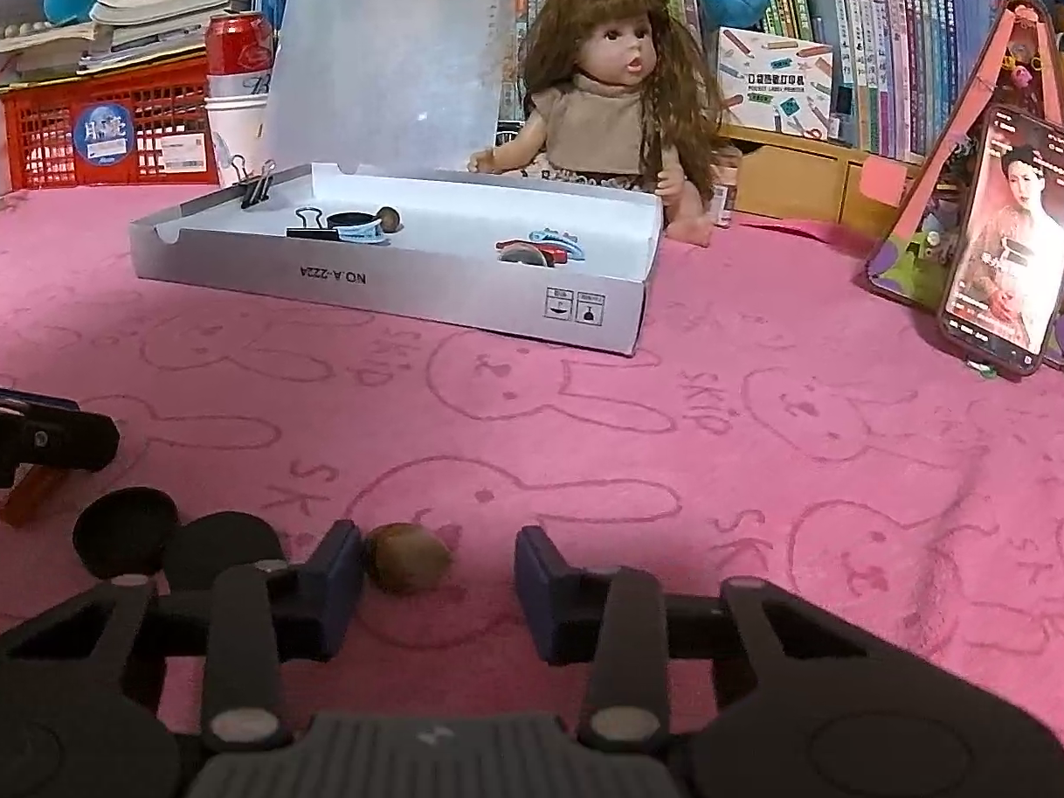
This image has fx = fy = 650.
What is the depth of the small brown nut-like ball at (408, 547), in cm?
16.7
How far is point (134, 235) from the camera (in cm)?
35.9
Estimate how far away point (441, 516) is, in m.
0.19
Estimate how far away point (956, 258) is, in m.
0.30
